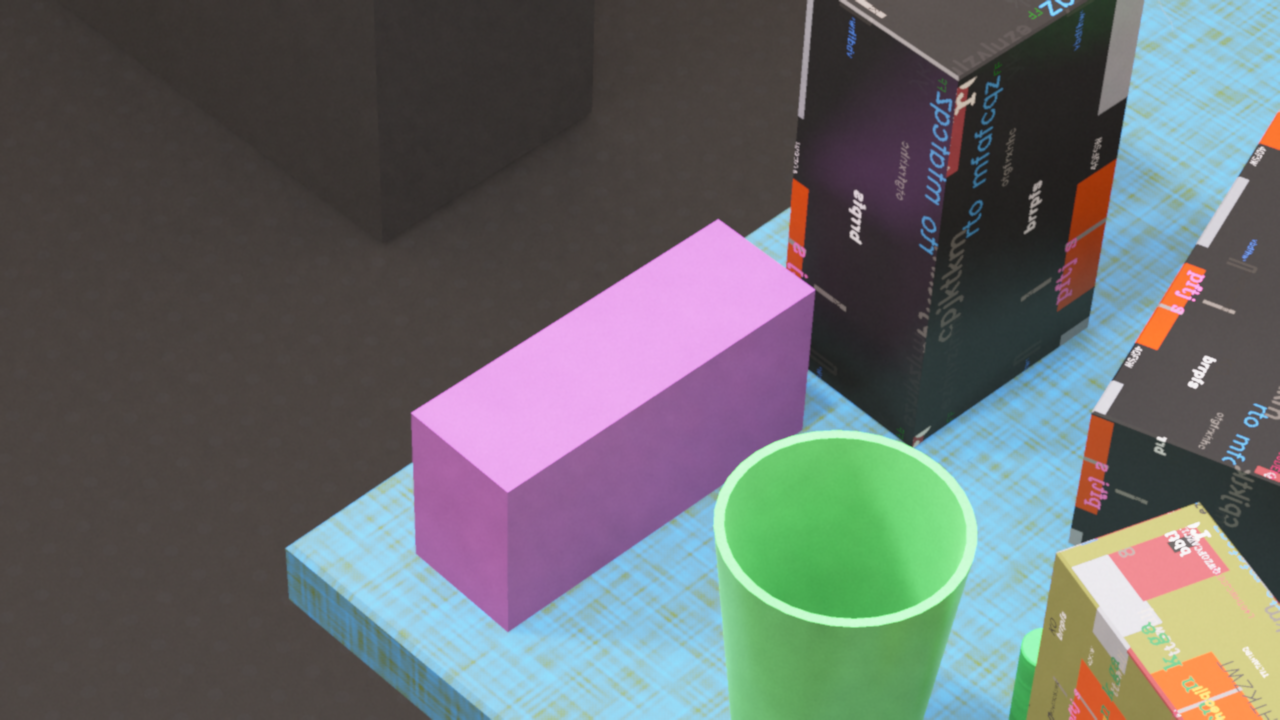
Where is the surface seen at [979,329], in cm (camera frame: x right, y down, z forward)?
(11.6, -1.0, 113.0)

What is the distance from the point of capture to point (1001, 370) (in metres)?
1.16

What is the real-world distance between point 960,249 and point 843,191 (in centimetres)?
4.4

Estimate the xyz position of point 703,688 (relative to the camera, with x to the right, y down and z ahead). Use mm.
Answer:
(20, 106, 1068)

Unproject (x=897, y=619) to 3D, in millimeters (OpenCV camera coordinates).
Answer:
(73, 74, 943)

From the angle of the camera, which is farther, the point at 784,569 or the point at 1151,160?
the point at 1151,160

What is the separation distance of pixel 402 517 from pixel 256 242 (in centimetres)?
124.8

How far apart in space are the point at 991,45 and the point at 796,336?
0.426 ft

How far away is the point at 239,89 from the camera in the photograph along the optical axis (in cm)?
237.9

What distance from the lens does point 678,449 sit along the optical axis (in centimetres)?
109.6

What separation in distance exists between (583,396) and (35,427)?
120.8cm

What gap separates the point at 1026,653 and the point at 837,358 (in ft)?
0.56

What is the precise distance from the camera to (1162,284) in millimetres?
1207

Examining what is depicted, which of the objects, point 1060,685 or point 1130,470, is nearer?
point 1060,685

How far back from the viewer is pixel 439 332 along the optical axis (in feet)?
7.49

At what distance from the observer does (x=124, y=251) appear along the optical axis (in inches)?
91.78

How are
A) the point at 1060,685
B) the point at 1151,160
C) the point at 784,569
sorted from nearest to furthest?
the point at 1060,685 < the point at 784,569 < the point at 1151,160

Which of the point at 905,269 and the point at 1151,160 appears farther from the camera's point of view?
the point at 1151,160

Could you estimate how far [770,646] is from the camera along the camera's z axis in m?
0.96

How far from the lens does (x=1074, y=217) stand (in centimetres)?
113.4

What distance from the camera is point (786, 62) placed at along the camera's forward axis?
249.7cm

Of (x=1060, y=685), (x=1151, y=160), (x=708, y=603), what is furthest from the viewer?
(x=1151, y=160)

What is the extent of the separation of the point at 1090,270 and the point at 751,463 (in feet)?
0.75
